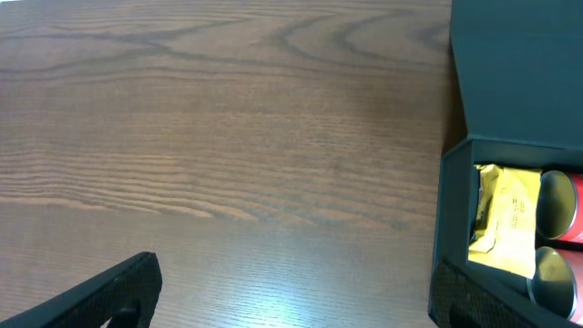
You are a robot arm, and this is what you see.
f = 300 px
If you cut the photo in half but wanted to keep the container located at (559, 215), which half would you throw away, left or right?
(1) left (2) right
1
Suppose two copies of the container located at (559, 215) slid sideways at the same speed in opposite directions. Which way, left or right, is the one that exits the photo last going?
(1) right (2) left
2
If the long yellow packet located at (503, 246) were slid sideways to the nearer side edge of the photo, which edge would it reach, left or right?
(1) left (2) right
2
